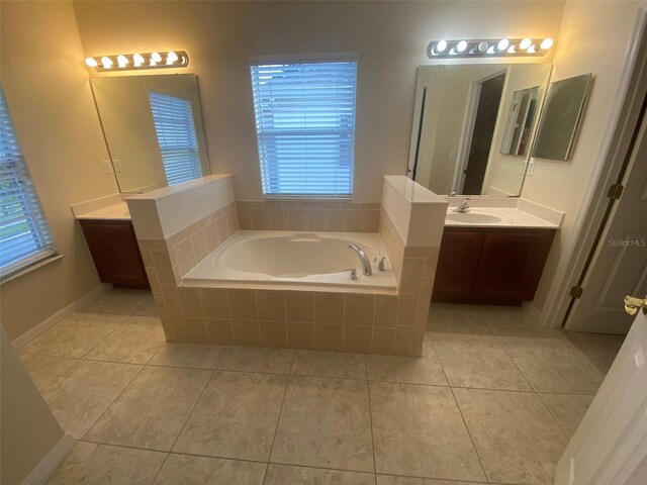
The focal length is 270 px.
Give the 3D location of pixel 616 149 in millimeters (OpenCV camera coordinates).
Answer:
(1687, -539, 1529)

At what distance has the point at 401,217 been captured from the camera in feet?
5.45

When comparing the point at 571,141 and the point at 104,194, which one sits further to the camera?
the point at 104,194

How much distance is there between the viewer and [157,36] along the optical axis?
7.04 feet

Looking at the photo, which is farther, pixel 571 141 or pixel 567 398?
pixel 571 141

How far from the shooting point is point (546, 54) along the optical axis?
6.57ft

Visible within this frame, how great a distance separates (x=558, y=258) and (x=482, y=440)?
4.56 ft

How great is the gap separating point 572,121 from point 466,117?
67 centimetres

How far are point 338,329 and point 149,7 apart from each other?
2.82 m

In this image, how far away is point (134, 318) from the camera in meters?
2.14

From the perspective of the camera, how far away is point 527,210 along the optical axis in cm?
220

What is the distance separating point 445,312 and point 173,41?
3122mm

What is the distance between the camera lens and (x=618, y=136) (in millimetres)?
1511

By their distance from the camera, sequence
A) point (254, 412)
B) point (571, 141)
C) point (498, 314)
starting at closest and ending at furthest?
point (254, 412)
point (571, 141)
point (498, 314)

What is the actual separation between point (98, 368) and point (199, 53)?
7.93ft

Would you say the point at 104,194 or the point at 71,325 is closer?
the point at 71,325

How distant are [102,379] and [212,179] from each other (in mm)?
1551

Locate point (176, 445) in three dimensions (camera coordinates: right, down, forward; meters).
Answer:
(-0.69, 0.95, 1.25)

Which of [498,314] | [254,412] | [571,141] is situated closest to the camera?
[254,412]

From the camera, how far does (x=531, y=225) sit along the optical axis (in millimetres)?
1924

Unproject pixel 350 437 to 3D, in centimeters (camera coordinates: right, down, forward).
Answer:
(13, 94, 128)

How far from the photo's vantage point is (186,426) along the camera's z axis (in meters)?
1.33

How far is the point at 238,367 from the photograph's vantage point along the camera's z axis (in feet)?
5.48
